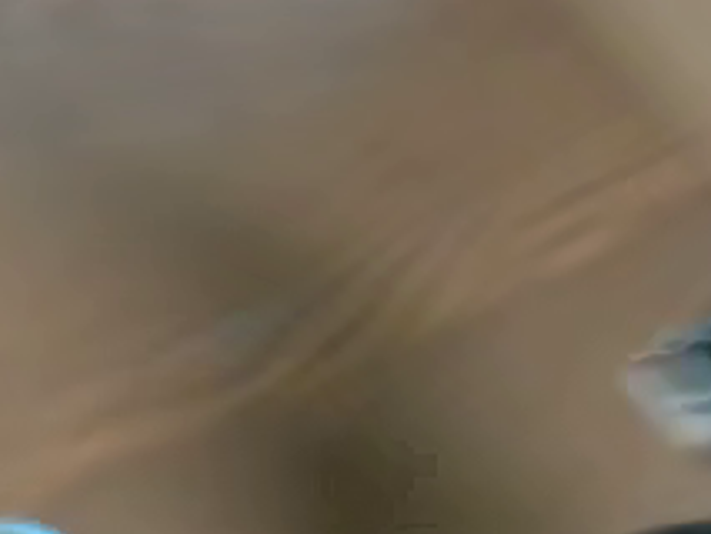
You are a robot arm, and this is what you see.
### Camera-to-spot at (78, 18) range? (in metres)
0.649

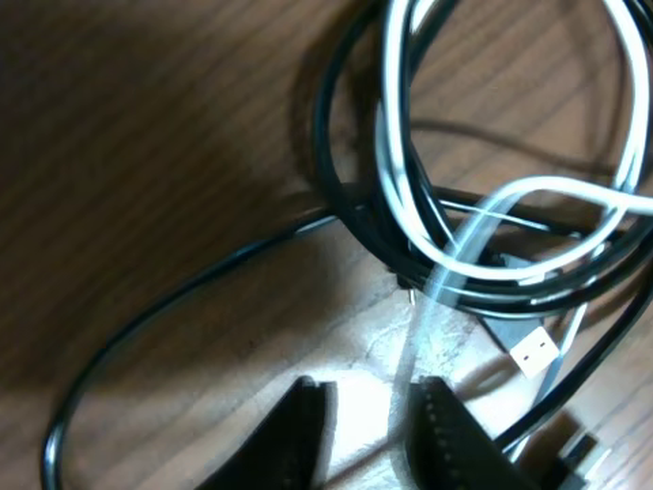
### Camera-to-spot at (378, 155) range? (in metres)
0.104

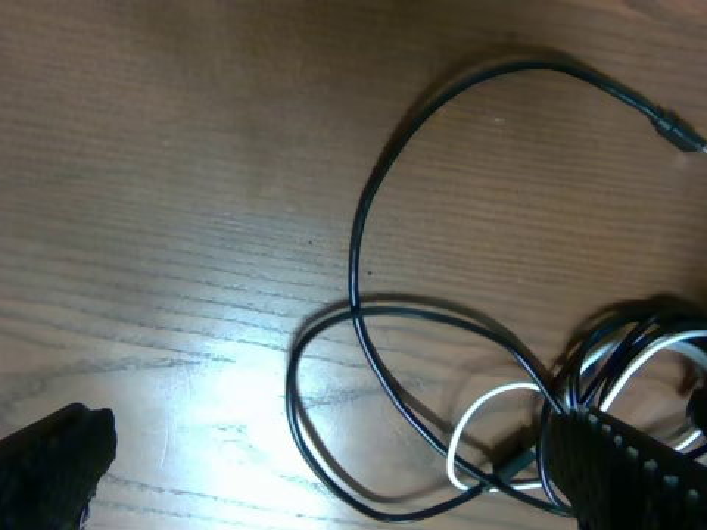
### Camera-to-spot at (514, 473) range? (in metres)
0.256

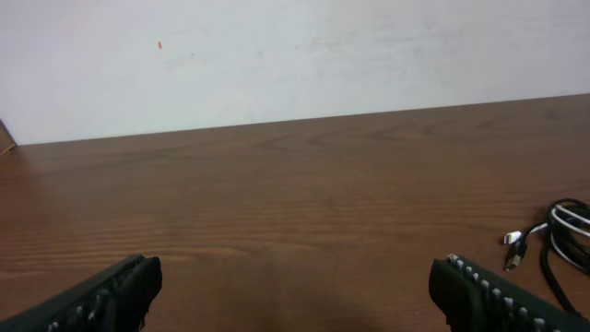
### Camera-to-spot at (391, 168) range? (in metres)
0.437

